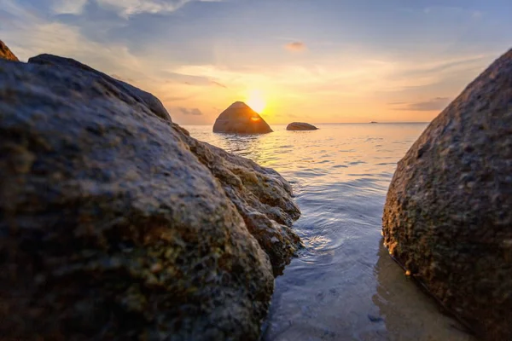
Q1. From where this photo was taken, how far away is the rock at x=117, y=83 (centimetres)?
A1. 259.9

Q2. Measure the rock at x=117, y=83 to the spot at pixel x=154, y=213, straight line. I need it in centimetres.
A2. 114.6

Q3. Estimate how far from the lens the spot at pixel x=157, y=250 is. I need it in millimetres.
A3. 2275

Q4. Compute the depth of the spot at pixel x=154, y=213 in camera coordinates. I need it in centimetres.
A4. 227.2

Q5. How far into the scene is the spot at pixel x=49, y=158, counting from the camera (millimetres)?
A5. 2202

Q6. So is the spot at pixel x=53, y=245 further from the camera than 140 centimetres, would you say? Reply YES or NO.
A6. YES

